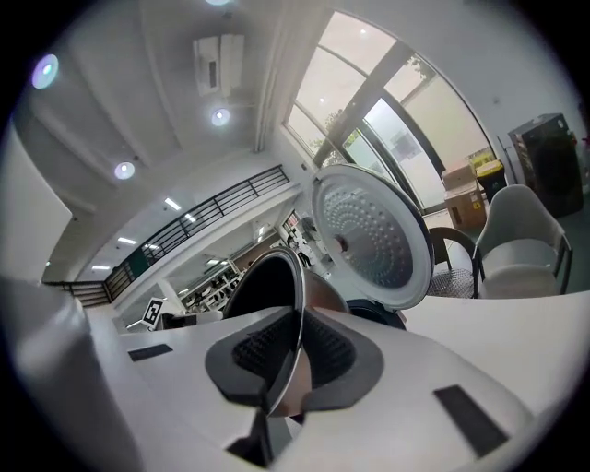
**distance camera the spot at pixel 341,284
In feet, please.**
9.6 feet

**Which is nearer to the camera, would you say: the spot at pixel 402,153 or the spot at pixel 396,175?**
the spot at pixel 402,153

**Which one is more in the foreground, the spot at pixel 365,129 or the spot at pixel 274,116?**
the spot at pixel 365,129

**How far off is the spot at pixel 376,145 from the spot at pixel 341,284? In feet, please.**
11.6 feet

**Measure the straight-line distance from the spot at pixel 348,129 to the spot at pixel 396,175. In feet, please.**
5.9 feet

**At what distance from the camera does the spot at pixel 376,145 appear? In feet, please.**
9.4 feet

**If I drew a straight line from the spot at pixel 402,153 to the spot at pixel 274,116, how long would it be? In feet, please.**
16.2 feet

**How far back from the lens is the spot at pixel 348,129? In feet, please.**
10.3 feet

